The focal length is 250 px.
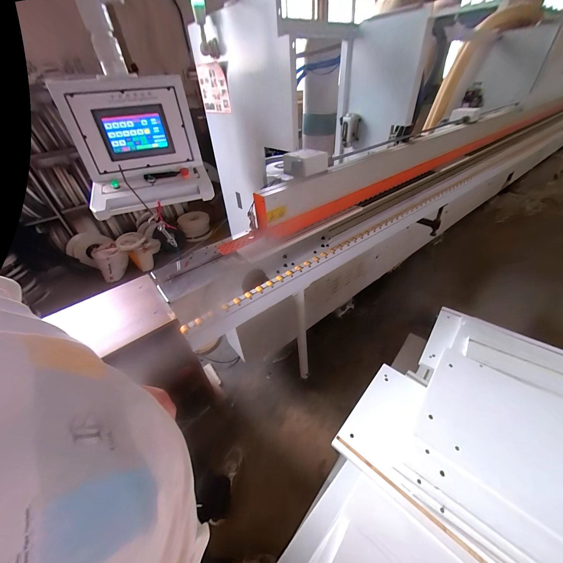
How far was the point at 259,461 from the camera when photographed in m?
1.268

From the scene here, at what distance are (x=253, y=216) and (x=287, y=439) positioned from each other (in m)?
1.178

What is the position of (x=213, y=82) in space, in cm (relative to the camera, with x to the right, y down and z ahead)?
(-31.6, -93.1, 115.1)

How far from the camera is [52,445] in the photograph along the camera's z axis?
19.3 cm

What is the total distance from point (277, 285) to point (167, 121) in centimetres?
88.8

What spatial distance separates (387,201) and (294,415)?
4.756 feet

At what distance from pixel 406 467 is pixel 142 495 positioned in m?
0.617

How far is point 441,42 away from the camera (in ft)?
4.448

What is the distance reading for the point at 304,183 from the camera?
122.3cm

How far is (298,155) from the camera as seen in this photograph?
1164 mm

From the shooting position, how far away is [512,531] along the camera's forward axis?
0.498 meters

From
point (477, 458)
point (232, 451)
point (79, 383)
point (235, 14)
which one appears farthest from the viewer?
point (232, 451)

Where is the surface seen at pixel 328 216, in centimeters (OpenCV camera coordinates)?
(24.8, -33.9, 128.8)

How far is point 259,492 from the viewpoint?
1.170 m

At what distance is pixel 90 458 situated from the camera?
215 mm

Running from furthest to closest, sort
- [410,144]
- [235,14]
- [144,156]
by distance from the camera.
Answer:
[410,144], [144,156], [235,14]

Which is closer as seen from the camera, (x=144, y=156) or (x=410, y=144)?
(x=144, y=156)

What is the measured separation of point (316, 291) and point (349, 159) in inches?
30.18

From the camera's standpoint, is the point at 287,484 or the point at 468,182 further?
the point at 468,182

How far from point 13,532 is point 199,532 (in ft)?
1.265

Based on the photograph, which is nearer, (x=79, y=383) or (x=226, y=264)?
(x=79, y=383)

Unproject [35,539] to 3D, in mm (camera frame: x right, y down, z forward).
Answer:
(-154, 161, 154)

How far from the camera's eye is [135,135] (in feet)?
3.428
